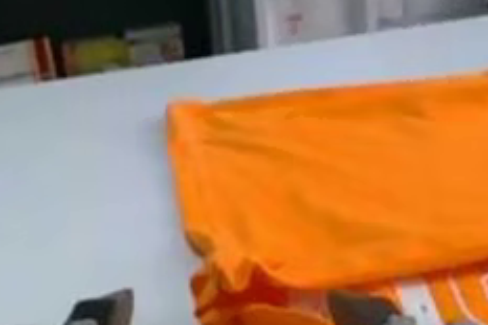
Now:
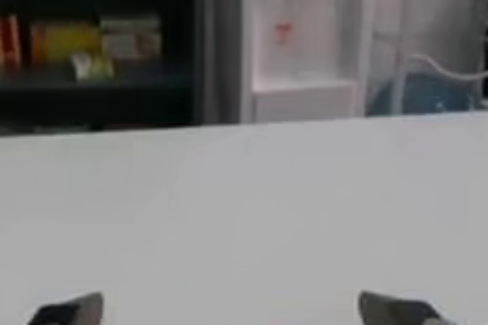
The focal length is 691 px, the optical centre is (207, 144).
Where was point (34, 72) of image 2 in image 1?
hidden
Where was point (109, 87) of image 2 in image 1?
hidden
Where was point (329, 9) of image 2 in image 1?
out of view
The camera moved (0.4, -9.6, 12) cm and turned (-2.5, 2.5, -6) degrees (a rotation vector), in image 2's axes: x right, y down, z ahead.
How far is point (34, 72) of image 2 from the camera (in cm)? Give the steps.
Same point in image 1: hidden, so can't triangulate
Estimated depth ≈ 163.0 cm
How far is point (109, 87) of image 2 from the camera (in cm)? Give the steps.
Same point in image 1: hidden, so can't triangulate
Estimated depth ≈ 156.3 cm
